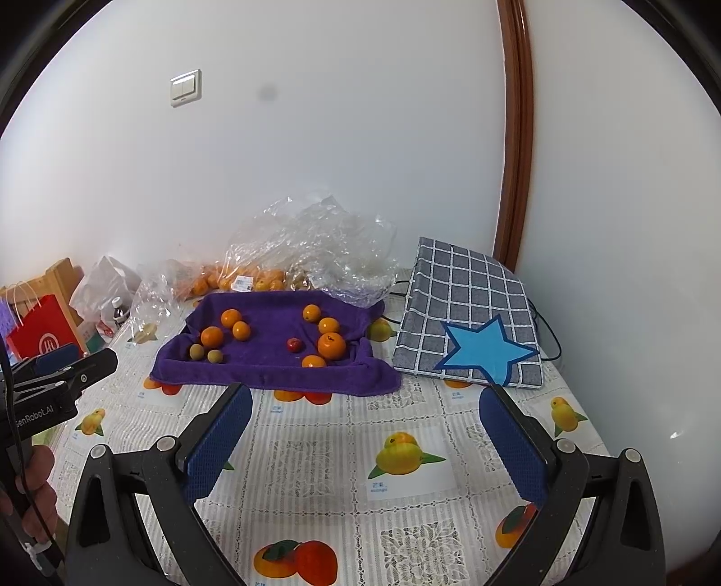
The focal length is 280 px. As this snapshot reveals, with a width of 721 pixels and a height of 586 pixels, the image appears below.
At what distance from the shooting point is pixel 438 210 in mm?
643

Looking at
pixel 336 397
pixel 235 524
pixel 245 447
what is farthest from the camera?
pixel 336 397

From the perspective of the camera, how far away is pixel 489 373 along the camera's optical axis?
1.188 ft

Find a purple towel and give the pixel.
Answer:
(271, 361)

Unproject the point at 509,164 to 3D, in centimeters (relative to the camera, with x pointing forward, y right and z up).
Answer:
(55.6, 35.4, 35.1)

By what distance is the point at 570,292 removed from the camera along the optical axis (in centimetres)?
45.3

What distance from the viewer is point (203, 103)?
0.440m

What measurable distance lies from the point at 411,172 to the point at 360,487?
62.0cm

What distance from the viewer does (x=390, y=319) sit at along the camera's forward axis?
0.514 meters

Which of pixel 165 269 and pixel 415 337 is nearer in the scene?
pixel 415 337

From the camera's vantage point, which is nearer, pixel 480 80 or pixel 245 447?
pixel 245 447

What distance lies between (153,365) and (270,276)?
1.039ft

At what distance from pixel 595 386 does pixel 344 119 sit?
750 mm

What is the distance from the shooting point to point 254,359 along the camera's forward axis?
0.412m

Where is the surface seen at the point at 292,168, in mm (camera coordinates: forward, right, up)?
(565, -170, 316)

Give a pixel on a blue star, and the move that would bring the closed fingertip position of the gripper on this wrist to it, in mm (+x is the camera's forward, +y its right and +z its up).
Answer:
(486,351), offset (270, 186, -33)

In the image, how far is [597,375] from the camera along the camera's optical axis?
1.194 ft

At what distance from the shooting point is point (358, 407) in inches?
13.75

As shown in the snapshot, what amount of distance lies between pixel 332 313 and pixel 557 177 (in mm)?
557
